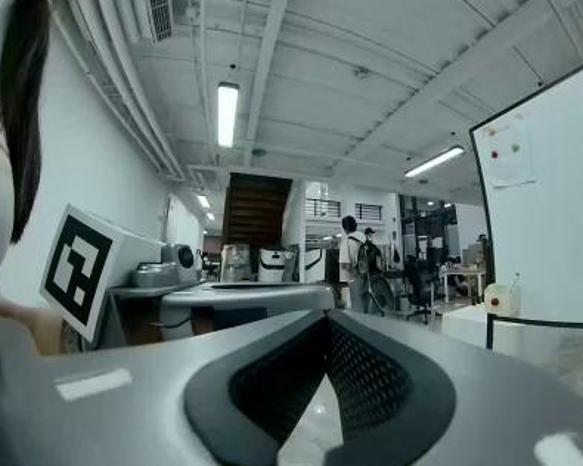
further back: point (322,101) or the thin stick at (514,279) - point (322,101)
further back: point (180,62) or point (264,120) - point (264,120)
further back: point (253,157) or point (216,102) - point (253,157)
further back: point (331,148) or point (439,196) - point (439,196)
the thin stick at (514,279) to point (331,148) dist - 3.13 meters
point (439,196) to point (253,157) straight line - 3.75 meters
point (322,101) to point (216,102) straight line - 1.20 meters
